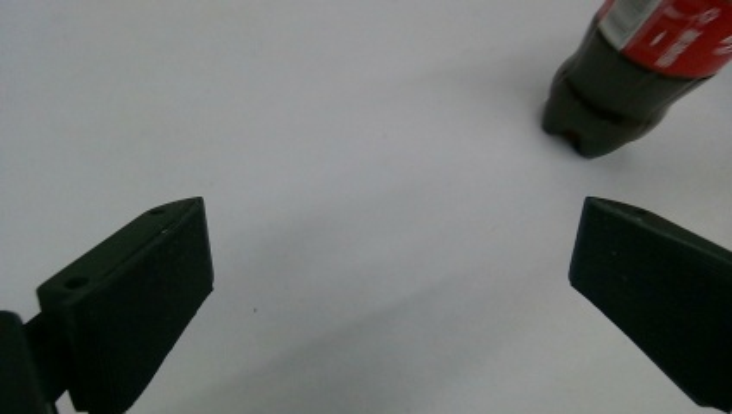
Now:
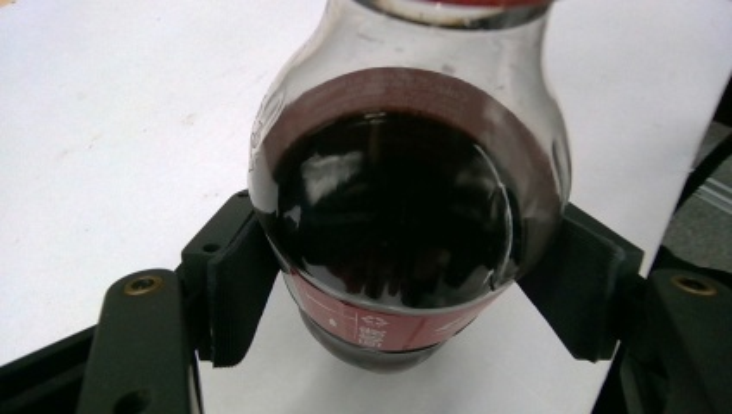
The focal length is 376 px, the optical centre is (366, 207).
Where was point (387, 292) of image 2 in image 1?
moved
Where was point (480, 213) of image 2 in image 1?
moved
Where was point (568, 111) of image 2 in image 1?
out of view
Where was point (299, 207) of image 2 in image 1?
moved
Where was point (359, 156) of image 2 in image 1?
out of view
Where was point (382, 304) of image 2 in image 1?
moved
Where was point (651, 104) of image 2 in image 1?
out of view
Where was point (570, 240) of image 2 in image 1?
out of view
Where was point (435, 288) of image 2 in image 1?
moved
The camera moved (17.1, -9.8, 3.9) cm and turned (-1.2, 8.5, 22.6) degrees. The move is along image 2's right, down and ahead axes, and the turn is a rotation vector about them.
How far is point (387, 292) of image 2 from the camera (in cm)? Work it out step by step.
In image 1: it moved, so can't triangulate
Depth ≈ 7.2 cm
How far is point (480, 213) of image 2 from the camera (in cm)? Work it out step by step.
In image 1: it moved, so can't triangulate
Depth ≈ 7.0 cm
